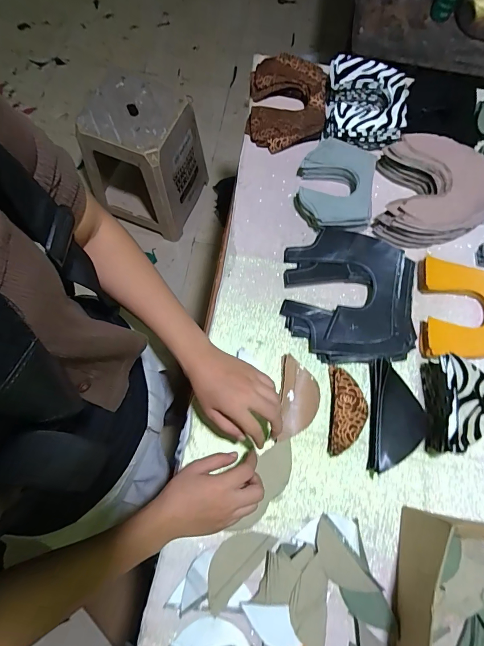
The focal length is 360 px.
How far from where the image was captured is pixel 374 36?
2.366 ft

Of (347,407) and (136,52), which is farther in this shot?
(136,52)

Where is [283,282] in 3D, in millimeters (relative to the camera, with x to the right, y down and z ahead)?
(66, -64, 566)

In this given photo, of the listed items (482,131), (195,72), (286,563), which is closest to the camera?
(286,563)

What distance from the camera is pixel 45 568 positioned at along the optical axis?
34.0 cm

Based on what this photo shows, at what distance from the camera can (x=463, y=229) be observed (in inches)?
22.15

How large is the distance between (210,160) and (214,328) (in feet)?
3.932

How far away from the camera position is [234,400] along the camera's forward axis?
1.358 feet

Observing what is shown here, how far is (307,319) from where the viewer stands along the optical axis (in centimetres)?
53.3

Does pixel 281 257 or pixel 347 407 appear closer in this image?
pixel 347 407

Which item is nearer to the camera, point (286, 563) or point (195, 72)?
point (286, 563)

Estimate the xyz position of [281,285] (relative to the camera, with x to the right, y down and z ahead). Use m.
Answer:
(0.062, -0.059, 0.565)

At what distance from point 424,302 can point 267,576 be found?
444mm

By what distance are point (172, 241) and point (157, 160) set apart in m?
0.341

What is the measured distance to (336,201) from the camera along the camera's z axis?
22.67 inches

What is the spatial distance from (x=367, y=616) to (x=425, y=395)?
11.19 inches

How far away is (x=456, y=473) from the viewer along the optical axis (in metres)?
0.494

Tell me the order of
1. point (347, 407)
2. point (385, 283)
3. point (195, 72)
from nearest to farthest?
point (347, 407), point (385, 283), point (195, 72)

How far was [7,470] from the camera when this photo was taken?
231 mm

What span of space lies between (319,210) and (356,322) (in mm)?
187

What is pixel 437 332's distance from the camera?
1.720 ft

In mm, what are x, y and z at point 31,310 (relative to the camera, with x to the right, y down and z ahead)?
(-139, -8, 237)

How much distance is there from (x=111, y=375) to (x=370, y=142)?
56.8cm
